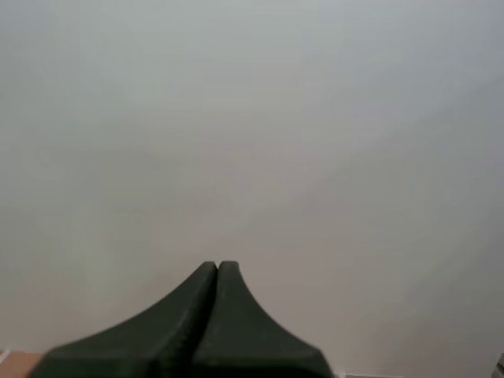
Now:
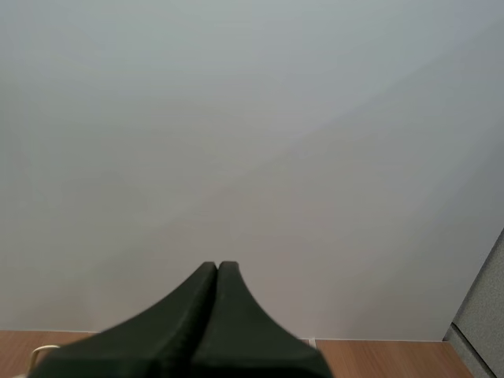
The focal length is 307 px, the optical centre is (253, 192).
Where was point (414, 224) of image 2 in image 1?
[451, 255]
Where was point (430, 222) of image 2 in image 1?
[468, 253]
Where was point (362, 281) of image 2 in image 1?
[395, 314]
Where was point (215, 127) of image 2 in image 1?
[245, 157]
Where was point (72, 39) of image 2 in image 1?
[112, 77]
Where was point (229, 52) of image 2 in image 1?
[260, 85]
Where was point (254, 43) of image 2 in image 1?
[284, 76]
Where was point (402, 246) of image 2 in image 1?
[438, 278]
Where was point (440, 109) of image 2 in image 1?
[476, 137]
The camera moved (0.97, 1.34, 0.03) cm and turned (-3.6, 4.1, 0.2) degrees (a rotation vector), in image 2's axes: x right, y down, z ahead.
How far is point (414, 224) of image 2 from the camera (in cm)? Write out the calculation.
Same point in image 1: (451, 255)
Lens distortion: small
With the camera's turn undone = (451, 255) rotated by (3.6, -4.1, -0.2) degrees = (420, 232)
Shift in y = 232 − 224 = 8 px, too small to triangulate
Depth by eye ≈ 46.2 cm
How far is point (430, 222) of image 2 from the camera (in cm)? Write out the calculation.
Same point in image 1: (468, 253)
Lens distortion: small
With the camera's turn undone = (468, 253) rotated by (3.6, -4.1, -0.2) degrees = (435, 230)
Shift in y = 230 − 222 = 8 px, too small to triangulate
Depth by eye ≈ 46.2 cm
